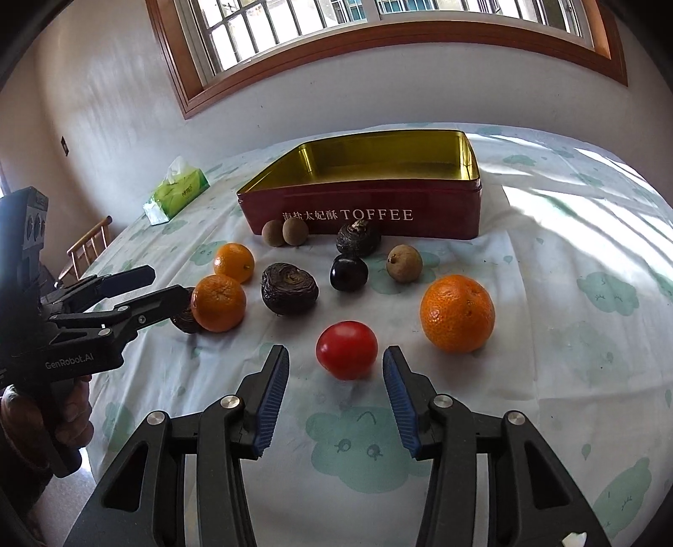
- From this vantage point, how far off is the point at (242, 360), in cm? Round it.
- About 16 cm.
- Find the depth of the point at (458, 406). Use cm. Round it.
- About 7 cm.
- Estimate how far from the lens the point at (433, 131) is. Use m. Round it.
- About 0.27 m.
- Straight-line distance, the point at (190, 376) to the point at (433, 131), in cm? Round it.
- About 37 cm.
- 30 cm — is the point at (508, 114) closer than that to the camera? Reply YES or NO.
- NO.
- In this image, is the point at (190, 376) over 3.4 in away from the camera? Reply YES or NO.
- YES.
